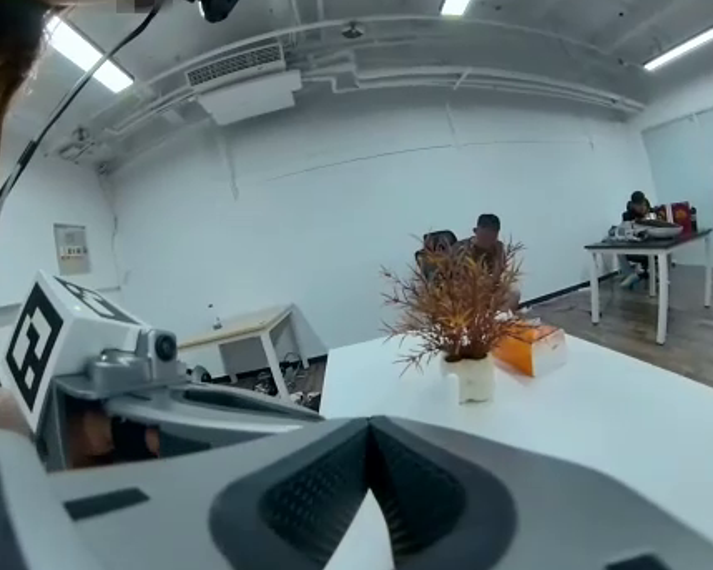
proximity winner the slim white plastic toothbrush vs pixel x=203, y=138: Not in frame.
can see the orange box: 1.
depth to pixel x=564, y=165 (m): 2.7
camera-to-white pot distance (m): 0.4
